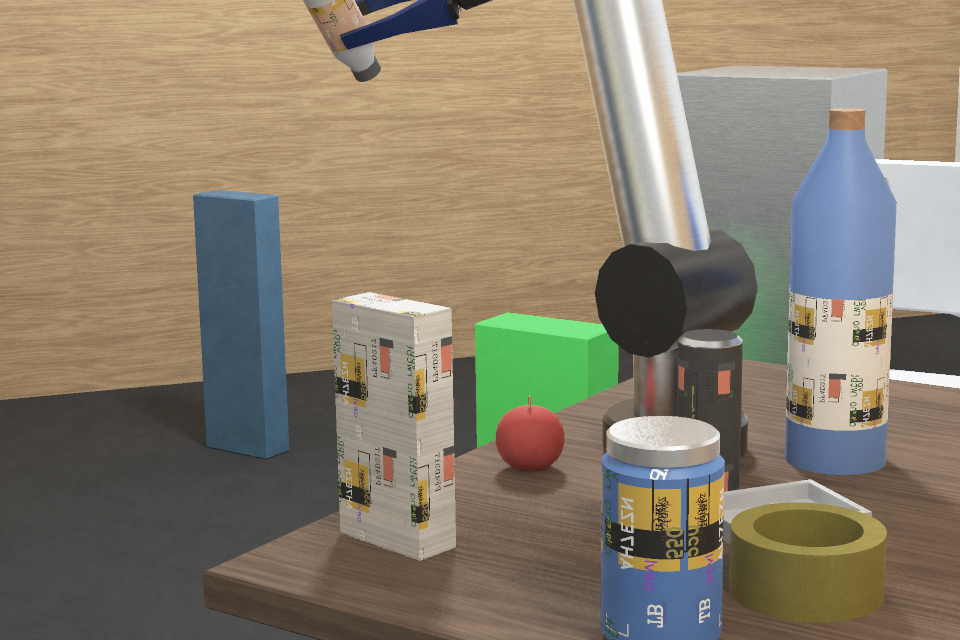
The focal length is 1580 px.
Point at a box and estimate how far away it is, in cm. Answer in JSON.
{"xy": [395, 423], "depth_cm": 117.3}
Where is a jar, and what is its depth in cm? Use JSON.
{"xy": [662, 530], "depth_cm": 98.4}
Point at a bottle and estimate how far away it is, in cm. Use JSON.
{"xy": [840, 307], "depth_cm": 133.4}
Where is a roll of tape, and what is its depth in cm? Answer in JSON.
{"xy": [807, 570], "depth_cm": 105.3}
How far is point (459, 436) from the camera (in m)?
4.15
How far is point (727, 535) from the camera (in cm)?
120.8
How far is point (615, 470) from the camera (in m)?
0.99
